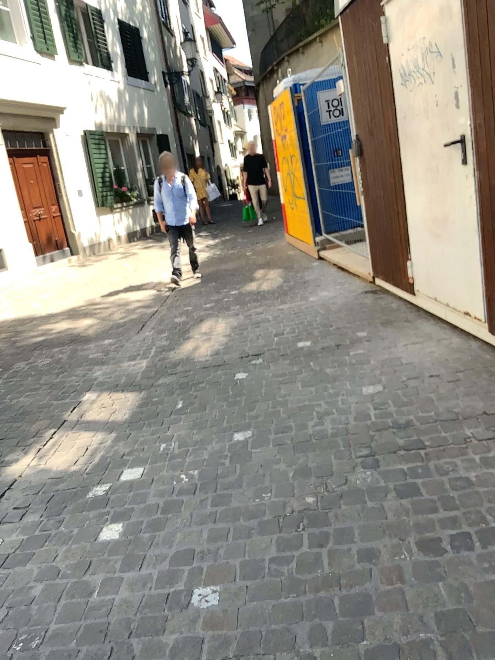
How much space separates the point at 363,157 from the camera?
4492mm

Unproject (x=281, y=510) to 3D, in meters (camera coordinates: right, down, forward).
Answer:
(0.13, 0.73, 2.20)

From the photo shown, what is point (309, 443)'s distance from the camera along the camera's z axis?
8.75ft

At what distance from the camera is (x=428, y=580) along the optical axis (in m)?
1.72

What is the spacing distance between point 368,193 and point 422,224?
3.06 ft

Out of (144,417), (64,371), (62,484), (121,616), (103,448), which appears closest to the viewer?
(121,616)

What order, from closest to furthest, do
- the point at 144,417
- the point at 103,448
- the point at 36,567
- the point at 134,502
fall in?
the point at 36,567
the point at 134,502
the point at 103,448
the point at 144,417

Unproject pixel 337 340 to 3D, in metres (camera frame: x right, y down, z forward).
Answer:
(0.65, 0.09, 4.00)

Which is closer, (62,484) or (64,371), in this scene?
(62,484)

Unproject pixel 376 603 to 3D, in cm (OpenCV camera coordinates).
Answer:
(39, 83, 168)

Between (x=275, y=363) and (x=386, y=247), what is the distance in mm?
1536

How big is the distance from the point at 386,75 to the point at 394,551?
329 cm

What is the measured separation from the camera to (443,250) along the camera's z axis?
3529 millimetres

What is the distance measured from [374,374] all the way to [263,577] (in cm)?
171

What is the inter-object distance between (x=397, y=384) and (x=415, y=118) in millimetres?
1714

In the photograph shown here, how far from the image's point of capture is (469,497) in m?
2.06

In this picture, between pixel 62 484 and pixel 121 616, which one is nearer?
pixel 121 616

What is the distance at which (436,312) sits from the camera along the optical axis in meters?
3.91

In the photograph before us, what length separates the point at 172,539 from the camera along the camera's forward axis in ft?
7.07

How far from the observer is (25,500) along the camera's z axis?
265 centimetres

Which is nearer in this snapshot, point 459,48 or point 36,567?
point 36,567

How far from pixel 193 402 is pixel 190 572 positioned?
5.04ft

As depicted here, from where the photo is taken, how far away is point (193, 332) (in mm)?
4910
